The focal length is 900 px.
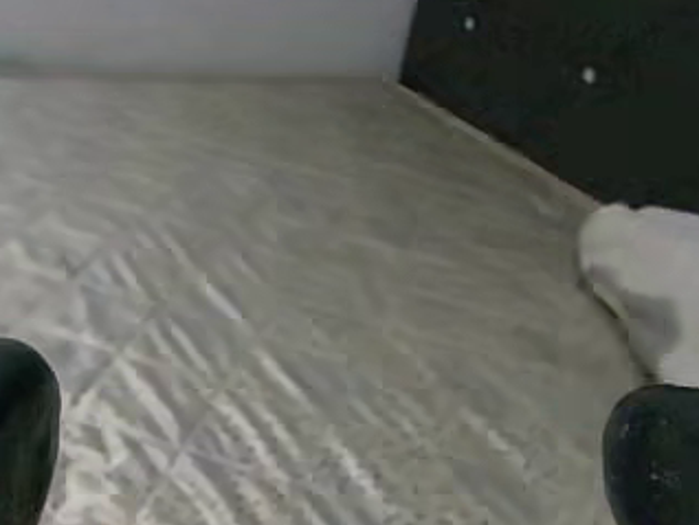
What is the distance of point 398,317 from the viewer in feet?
2.979

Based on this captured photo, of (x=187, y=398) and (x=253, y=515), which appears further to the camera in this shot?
(x=187, y=398)

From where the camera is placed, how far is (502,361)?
88.1 centimetres

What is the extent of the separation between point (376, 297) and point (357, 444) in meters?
0.254

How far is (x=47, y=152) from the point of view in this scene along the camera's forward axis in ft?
3.462

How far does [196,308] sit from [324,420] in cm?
18.3

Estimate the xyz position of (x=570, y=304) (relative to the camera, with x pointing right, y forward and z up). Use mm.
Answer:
(248, 1034, -50)

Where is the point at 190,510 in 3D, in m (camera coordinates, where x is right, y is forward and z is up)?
(-0.110, 0.596, -0.171)

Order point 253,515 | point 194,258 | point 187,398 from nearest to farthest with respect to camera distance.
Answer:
point 253,515 → point 187,398 → point 194,258

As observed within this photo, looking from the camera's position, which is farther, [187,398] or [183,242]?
[183,242]

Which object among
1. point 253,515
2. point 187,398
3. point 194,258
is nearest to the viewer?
point 253,515

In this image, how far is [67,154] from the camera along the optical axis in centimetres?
106.2

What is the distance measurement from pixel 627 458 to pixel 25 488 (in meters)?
0.065

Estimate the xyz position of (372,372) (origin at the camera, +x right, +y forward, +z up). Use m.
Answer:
(0.019, 0.807, -0.100)

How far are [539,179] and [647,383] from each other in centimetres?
52.7

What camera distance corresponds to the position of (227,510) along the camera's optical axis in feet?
1.989

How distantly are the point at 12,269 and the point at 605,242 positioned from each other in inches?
25.59

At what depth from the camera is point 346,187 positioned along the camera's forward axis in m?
1.178

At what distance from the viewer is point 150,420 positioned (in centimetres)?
67.1

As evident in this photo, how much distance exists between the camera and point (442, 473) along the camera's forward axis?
0.701m

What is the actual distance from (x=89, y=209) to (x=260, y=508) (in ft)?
1.527

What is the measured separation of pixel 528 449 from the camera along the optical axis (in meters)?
0.762
